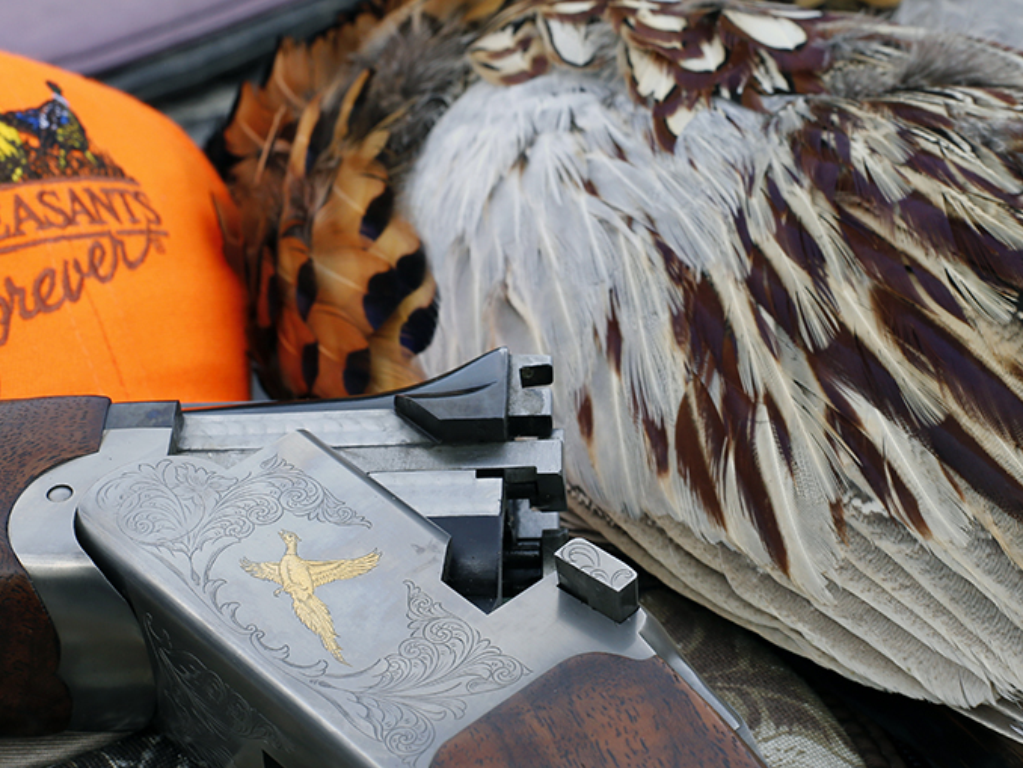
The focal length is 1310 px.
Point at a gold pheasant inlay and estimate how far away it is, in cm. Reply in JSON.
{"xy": [310, 584], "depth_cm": 24.3}
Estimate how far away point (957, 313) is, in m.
0.30
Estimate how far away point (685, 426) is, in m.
0.33
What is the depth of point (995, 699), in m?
0.29
